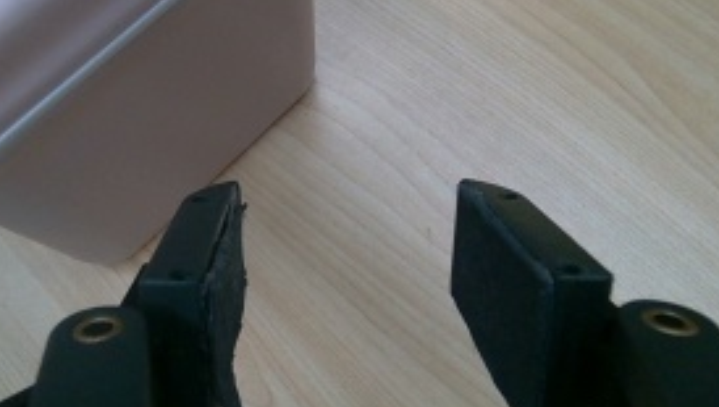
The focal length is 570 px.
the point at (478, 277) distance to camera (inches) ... 3.8
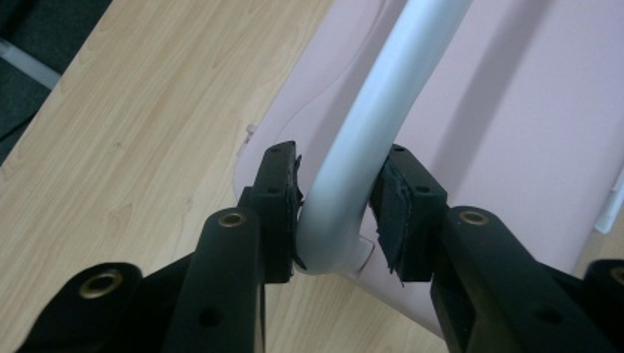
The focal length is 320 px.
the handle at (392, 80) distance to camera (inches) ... 3.6
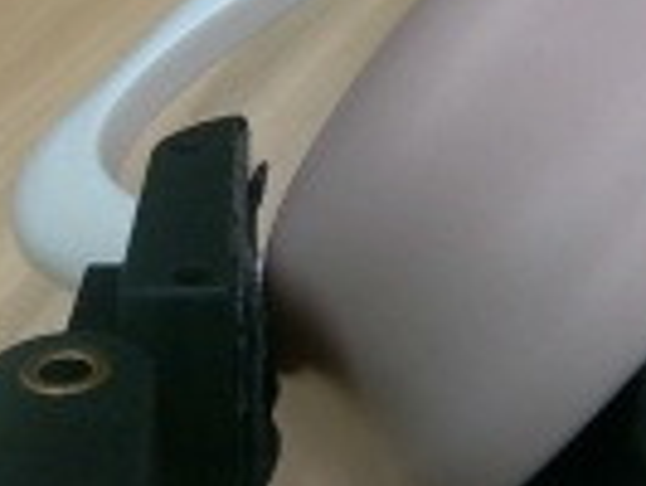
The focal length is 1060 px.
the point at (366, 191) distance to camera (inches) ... 3.2
